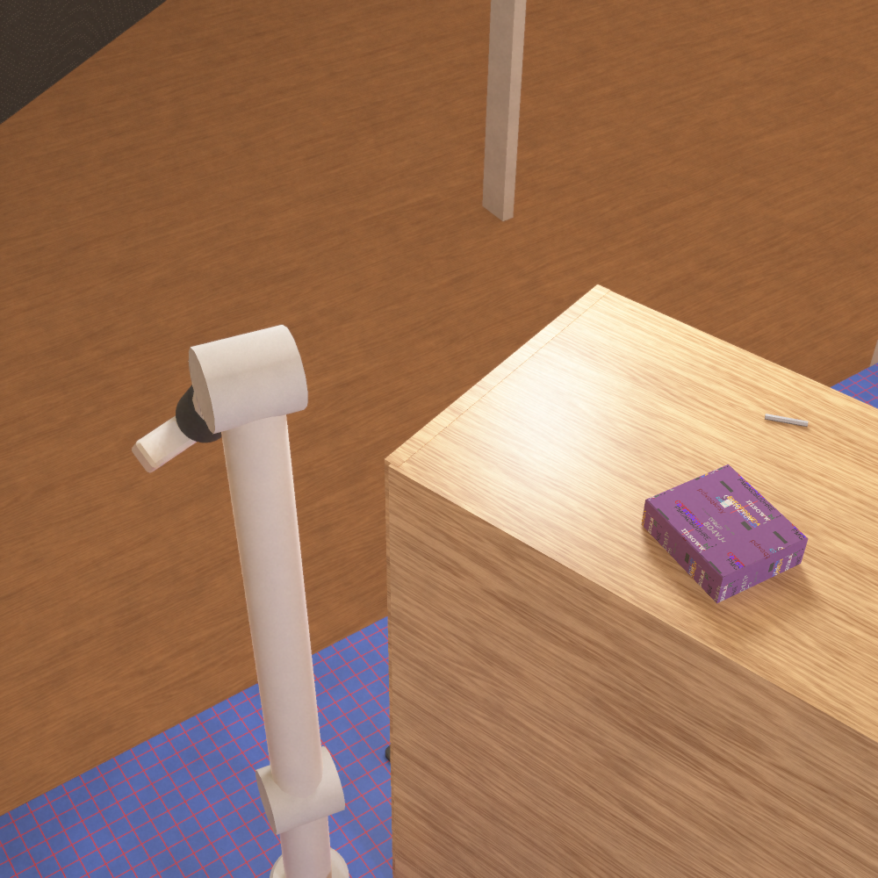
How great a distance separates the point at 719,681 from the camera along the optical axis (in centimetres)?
86.2

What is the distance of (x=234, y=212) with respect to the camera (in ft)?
12.061

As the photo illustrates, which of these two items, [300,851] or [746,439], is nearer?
[746,439]

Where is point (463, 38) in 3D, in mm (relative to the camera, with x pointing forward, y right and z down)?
(4532, 85, -1404)

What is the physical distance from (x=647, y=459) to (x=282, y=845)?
0.605 m

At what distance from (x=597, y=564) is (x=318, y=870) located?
599mm

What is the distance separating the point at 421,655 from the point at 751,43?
3939 mm

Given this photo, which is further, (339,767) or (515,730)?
(339,767)

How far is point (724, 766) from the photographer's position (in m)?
0.908

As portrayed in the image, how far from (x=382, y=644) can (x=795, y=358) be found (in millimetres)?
1894

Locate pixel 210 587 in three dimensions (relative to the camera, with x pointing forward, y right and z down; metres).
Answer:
(2.633, -0.465, 0.303)

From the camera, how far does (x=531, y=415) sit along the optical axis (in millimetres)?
1020

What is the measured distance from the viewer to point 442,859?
1.279 meters

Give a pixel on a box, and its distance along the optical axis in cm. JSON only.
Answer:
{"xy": [723, 532], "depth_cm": 89.1}

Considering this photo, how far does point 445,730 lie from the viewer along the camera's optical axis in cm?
113.7

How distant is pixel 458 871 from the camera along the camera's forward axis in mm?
1271

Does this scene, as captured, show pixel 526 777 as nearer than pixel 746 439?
No

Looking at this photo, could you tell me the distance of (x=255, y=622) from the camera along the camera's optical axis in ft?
3.563
